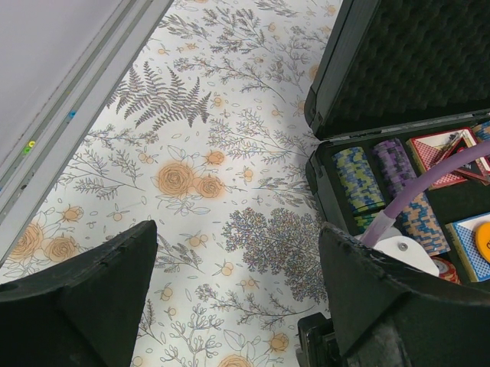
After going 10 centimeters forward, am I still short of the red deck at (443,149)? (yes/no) yes
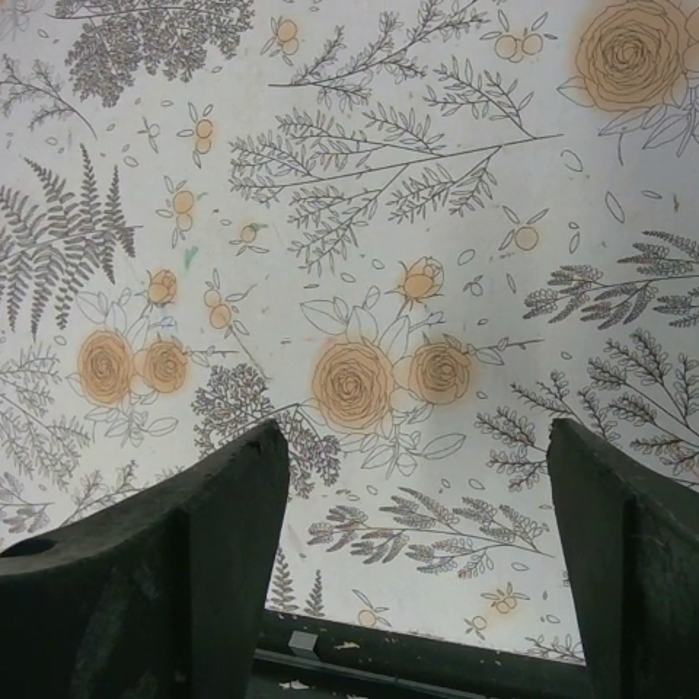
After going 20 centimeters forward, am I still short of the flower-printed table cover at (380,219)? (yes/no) no
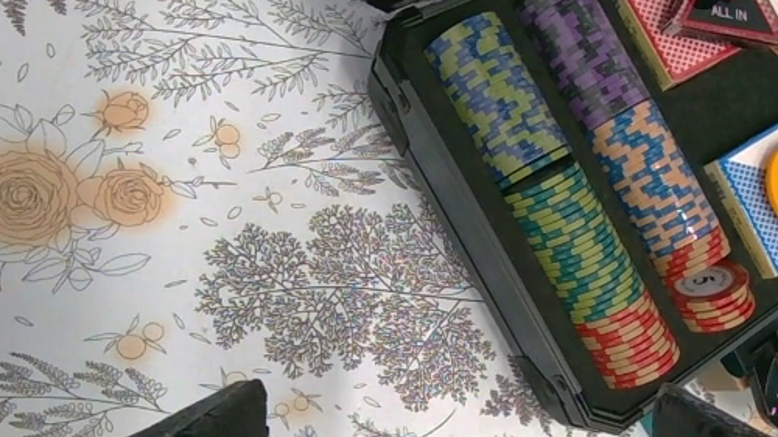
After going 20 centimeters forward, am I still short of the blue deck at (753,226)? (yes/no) no
